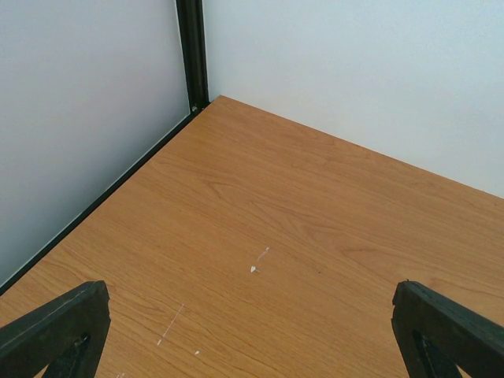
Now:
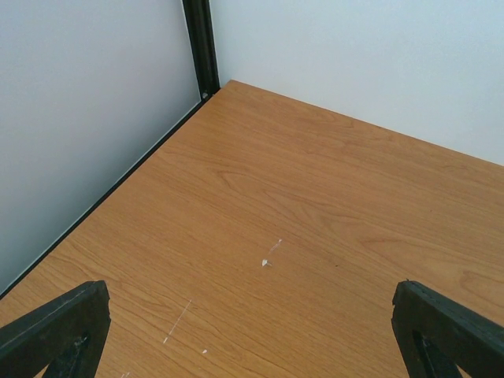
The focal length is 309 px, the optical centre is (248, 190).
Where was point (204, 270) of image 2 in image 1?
[196, 276]
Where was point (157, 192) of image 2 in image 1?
[149, 201]
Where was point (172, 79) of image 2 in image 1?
[164, 92]
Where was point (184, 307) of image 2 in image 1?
[177, 311]
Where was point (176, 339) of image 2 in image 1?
[169, 341]
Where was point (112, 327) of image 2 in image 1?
[110, 329]
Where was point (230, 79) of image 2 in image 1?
[219, 95]
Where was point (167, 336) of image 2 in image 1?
[161, 338]
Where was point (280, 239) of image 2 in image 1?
[268, 247]
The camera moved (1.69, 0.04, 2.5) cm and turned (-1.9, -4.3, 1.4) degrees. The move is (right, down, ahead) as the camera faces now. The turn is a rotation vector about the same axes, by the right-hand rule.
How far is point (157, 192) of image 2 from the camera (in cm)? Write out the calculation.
In image 1: (149, 201)
Lens distortion: small
Without the rotation = (149, 201) rotated by (1.9, 4.3, -1.4) degrees = (174, 193)
Parallax in x = 174 - 157 = 17 px
Pixels from centre = 174 - 248 = -74 px
Depth = (focal length * move right - pixels from centre * move ahead) / parallax = (309 * 1.69 - (-74) * 2.5) / 17 = (522.21 - (-185)) / 17 = 707.21 / 17 = 41.6 cm
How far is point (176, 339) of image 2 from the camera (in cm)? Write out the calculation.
In image 1: (169, 341)
Lens distortion: small
Without the rotation = (169, 341) rotated by (1.9, 4.3, -1.4) degrees = (198, 328)
Parallax in x = 198 - 176 = 22 px
Pixels from centre = 198 - 248 = -50 px
Depth = (focal length * move right - pixels from centre * move ahead) / parallax = (309 * 1.69 - (-50) * 2.5) / 22 = (522.21 - (-125)) / 22 = 647.21 / 22 = 29.4 cm
